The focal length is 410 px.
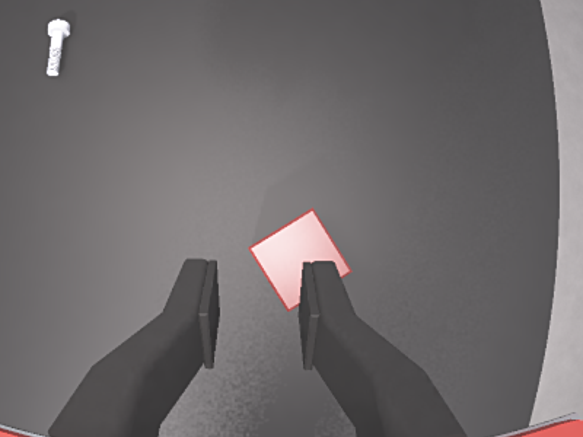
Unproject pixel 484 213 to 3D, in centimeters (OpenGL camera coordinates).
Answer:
(12.0, 0.1, -23.3)

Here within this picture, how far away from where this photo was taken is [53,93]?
0.730ft

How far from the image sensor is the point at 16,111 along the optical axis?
22.0cm

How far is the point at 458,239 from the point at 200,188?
0.509ft

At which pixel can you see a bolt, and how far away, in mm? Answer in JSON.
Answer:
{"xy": [57, 44], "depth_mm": 213}

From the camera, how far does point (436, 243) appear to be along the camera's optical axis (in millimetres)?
231

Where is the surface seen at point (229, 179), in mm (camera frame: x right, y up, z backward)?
(-35, 22, -226)

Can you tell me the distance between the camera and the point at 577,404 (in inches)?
39.49

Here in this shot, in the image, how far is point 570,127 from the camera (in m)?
1.041

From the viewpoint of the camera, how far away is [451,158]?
23.4 centimetres

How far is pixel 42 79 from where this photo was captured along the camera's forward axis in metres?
0.222

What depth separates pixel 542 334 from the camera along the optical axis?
23.2cm

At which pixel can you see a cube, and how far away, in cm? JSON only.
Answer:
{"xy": [290, 254], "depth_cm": 19.0}

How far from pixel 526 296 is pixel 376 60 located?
180 millimetres

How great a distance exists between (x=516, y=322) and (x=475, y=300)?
1.45 inches
